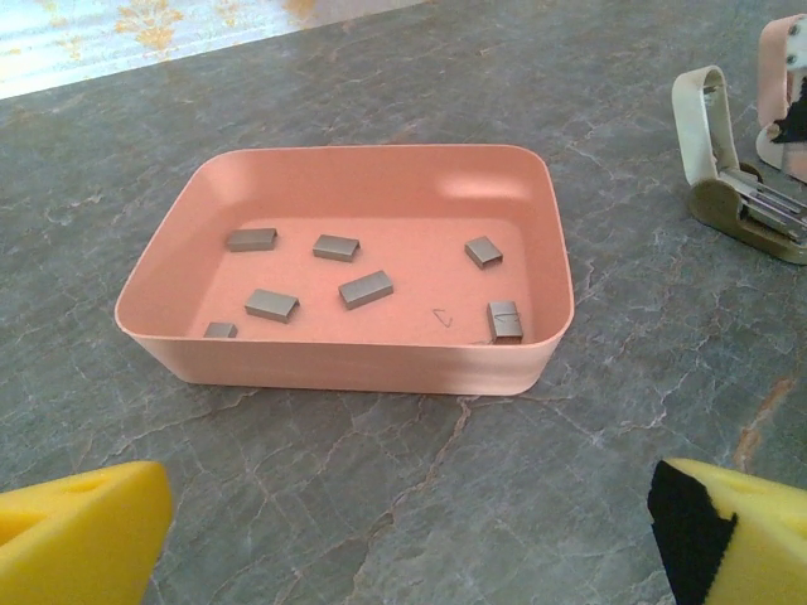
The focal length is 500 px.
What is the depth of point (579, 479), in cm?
18.3
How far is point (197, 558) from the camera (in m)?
0.17
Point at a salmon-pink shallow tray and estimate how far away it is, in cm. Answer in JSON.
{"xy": [412, 202], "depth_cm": 28.0}
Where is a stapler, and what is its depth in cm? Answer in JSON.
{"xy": [729, 201], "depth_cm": 25.2}
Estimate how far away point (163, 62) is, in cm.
48.1
